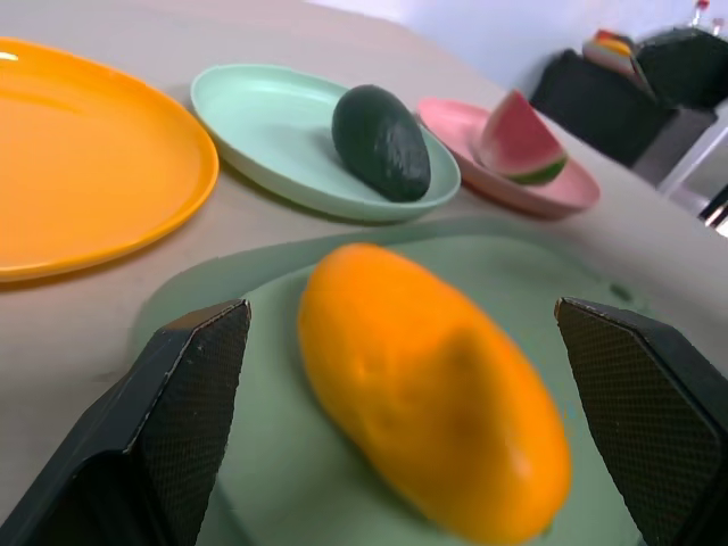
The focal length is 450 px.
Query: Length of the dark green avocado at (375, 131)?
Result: around 8.6 centimetres
